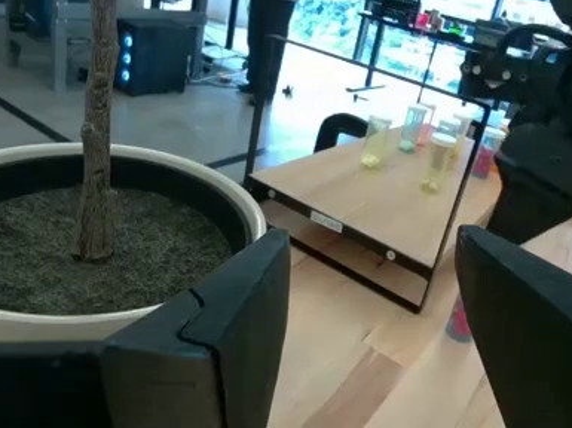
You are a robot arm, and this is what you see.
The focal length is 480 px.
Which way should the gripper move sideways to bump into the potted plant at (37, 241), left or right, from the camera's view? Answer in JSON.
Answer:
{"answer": "left"}
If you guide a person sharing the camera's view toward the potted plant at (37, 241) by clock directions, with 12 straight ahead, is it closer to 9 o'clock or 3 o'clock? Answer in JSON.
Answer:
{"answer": "9 o'clock"}
